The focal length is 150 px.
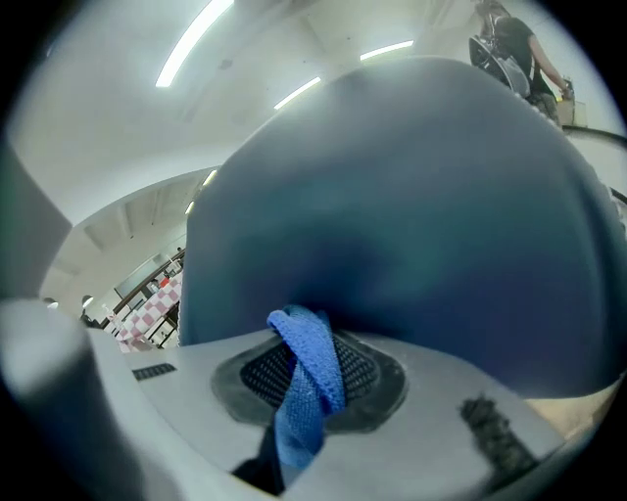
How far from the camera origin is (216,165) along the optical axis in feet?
7.994

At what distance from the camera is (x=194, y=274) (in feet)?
0.385

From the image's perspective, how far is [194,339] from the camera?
134mm

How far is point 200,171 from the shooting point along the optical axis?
221.0cm
